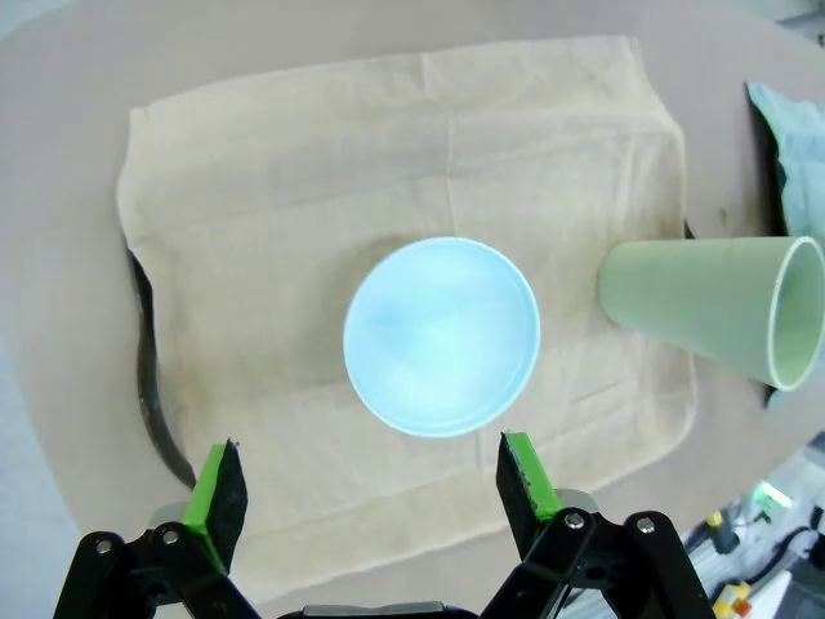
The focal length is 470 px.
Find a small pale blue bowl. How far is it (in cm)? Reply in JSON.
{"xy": [442, 332], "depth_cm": 29.7}
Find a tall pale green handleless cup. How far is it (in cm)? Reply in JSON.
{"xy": [737, 302], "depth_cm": 20.8}
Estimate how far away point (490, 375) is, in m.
0.288
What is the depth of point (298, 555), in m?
0.300
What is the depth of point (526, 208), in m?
0.310
